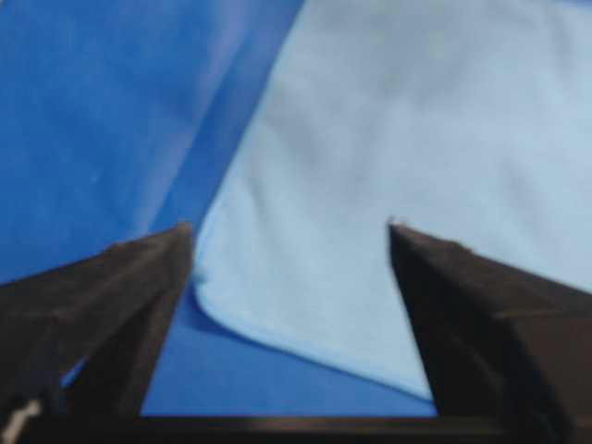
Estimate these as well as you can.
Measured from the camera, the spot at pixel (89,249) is 30.3 centimeters away.
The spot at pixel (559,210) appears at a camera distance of 31.9 centimeters.
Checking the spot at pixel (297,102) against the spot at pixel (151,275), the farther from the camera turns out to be the spot at pixel (297,102).
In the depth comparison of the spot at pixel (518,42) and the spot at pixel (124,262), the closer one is the spot at pixel (124,262).
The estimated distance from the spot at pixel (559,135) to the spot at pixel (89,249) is 27.3 centimeters.
